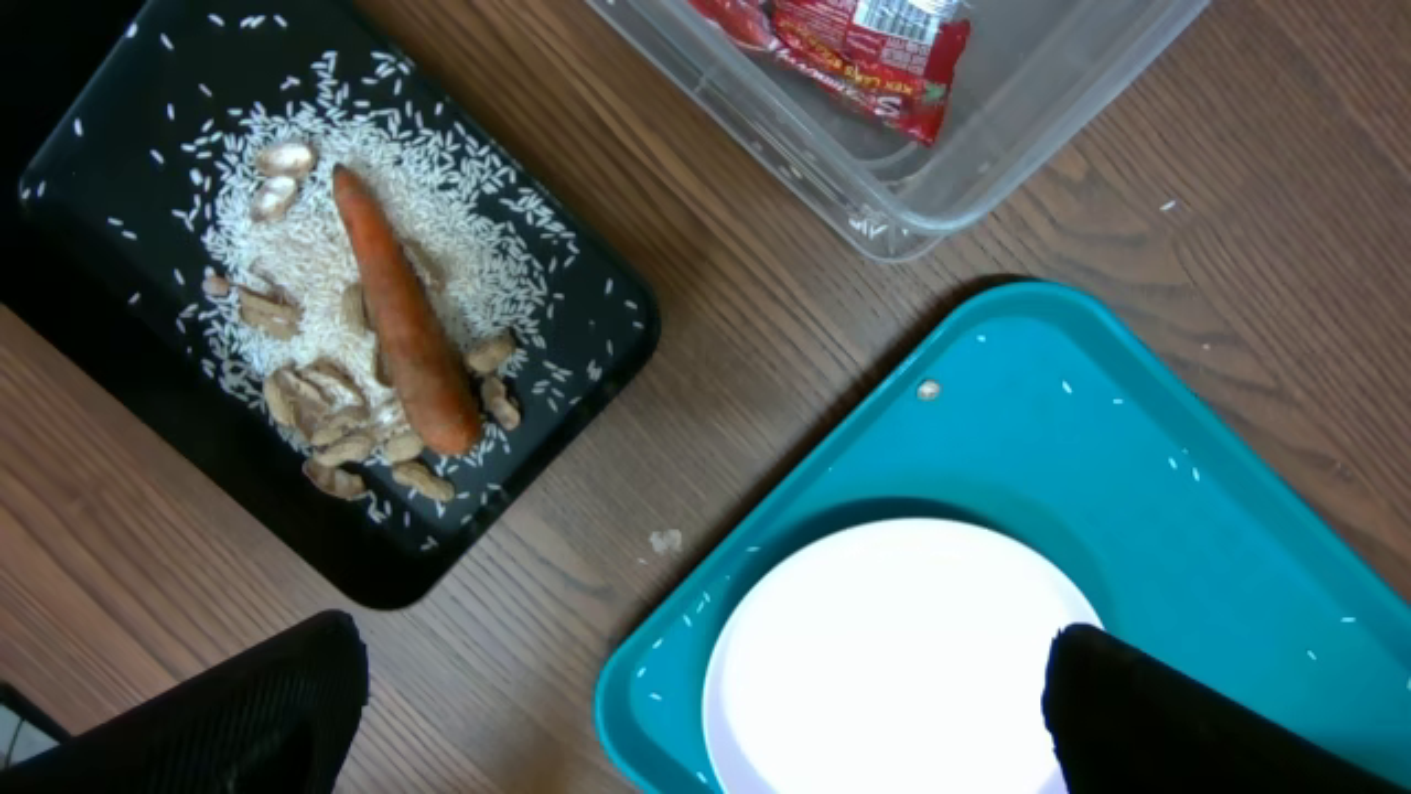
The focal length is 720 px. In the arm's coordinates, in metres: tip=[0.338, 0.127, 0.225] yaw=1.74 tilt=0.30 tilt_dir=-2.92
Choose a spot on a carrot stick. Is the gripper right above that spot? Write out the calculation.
Carrot stick: pixel (424, 365)
Going straight down, the gripper lands at: (715, 395)
Gap right in the picture ≈ -0.121 m
Gap up in the picture ≈ 0.016 m
Picture right, in the arm's axes = (cos(yaw), sin(yaw)) = (cos(1.74), sin(1.74)) = (-0.168, 0.986)
Picture up, in the arm's axes = (-sin(yaw), cos(yaw)) = (-0.986, -0.168)
Move = gap right × picture right + gap up × picture up = -0.121 × (-0.168, 0.986) + 0.016 × (-0.986, -0.168) = (0.005, -0.122) m
Target = tip + move = (0.338, 0.127) + (0.005, -0.122) = (0.343, 0.005) m
Length of the move = √(0.005² + (-0.122)²) = 0.122 m
Lined up (within 0.02 m)? 0.122 ≥ 0.02, so no
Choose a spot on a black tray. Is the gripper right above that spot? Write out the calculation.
Black tray: pixel (384, 561)
Going straight down, the gripper lands at: (715, 395)
Gap right in the picture ≈ -0.154 m
Gap up in the picture ≈ -0.079 m
Picture right, in the arm's axes = (cos(yaw), sin(yaw)) = (cos(1.74), sin(1.74)) = (-0.168, 0.986)
Picture up, in the arm's axes = (-sin(yaw), cos(yaw)) = (-0.986, -0.168)
Move = gap right × picture right + gap up × picture up = -0.154 × (-0.168, 0.986) + (-0.079) × (-0.986, -0.168) = (0.104, -0.139) m
Target = tip + move = (0.338, 0.127) + (0.104, -0.139) = (0.442, -0.012) m
Length of the move = √(0.104² + (-0.139)²) = 0.174 m
Lined up (within 0.02 m)? 0.174 ≥ 0.02, so no
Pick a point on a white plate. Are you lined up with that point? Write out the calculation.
White plate: pixel (878, 658)
Going straight down, the gripper lands at: (715, 395)
Gap right in the picture ≈ 0.078 m
Gap up in the picture ≈ -0.122 m
Picture right, in the arm's axes = (cos(yaw), sin(yaw)) = (cos(1.74), sin(1.74)) = (-0.168, 0.986)
Picture up, in the arm's axes = (-sin(yaw), cos(yaw)) = (-0.986, -0.168)
Move = gap right × picture right + gap up × picture up = 0.078 × (-0.168, 0.986) + (-0.122) × (-0.986, -0.168) = (0.107, 0.097) m
Target = tip + move = (0.338, 0.127) + (0.107, 0.097) = (0.445, 0.224) m
Length of the move = √(0.107² + 0.097²) = 0.144 m
Lined up (within 0.02 m)? 0.144 ≥ 0.02, so no
